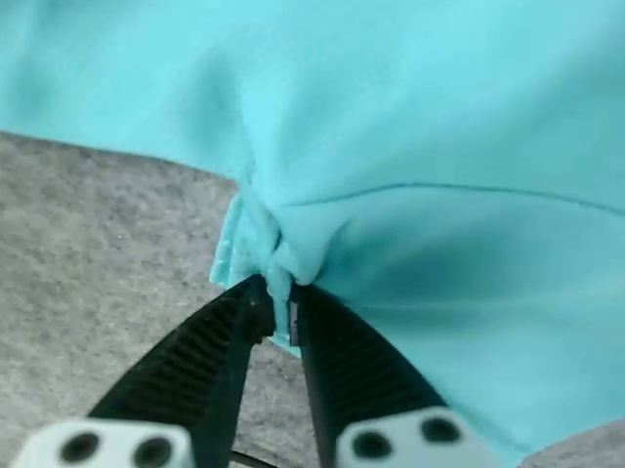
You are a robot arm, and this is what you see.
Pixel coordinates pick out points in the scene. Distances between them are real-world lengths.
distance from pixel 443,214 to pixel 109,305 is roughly 3.9 in
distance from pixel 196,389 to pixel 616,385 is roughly 5.0 in
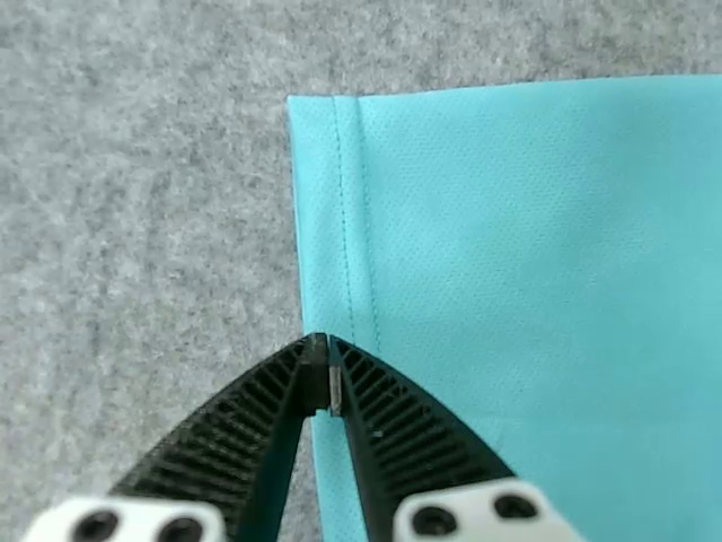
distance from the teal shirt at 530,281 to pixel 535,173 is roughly 1.2 in
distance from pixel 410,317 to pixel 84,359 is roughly 3.6 in
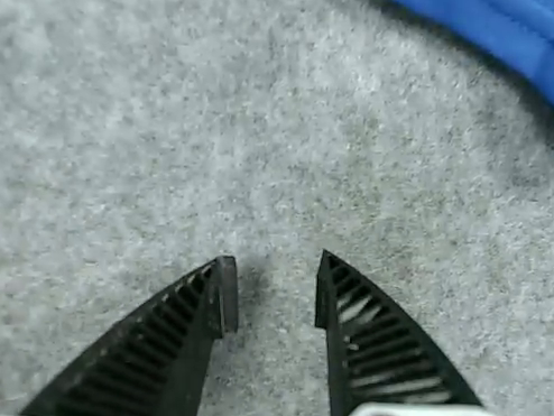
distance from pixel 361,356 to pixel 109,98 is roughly 3.2 in
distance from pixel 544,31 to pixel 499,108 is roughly 0.9 in
